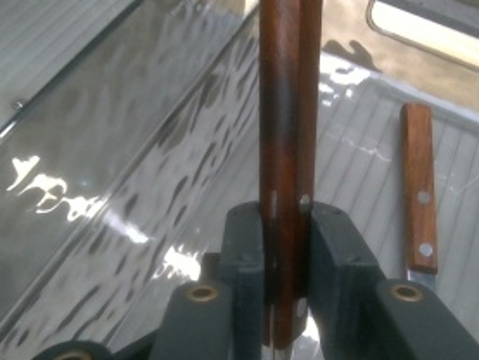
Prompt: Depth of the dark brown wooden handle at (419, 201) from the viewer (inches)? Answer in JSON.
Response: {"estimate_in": 7}

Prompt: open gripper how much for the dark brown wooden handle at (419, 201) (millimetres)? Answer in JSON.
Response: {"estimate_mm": 15}

